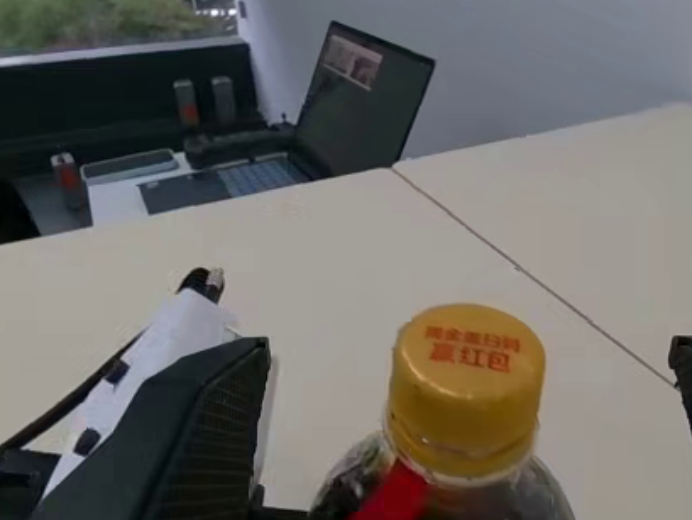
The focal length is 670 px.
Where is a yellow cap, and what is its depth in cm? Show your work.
Pixel: (466, 365)
Edge pixels: (454, 483), (475, 305)
Span in pixels = sqrt((475 - 454)^2 + (483 - 305)^2) = 179 px
Real span: about 3.1 cm
Depth = focal length * real span / span in pixels = 670 * 3.1 / 179 = 11.6 cm
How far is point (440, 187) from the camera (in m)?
0.592
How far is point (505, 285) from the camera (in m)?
0.450
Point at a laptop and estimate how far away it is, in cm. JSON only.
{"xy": [361, 100], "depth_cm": 91.3}
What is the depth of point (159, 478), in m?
0.064
